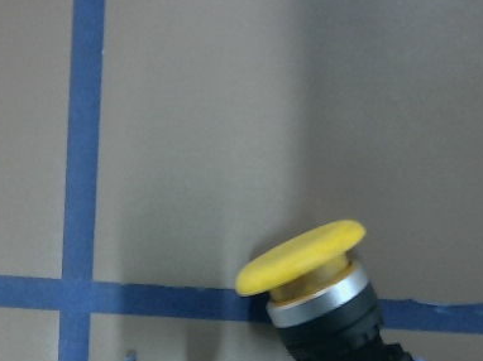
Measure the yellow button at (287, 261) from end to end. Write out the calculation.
Actual span ≈ 3.8 cm
Edge pixels: (236, 287), (362, 224)
Span in the image = √((362 − 236)² + (287 − 224)²) = 141 px
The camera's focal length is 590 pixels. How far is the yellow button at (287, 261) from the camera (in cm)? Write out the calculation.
Depth = focal length × actual span ÷ span in the image = 590 × 3.8 ÷ 141 = 15.9 cm
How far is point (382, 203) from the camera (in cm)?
18.2
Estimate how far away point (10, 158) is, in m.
0.185
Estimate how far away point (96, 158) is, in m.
0.184
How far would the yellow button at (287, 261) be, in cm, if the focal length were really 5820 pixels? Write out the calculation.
Depth = focal length × actual span ÷ span in the image = 5820 × 3.8 ÷ 141 = 156.9 cm
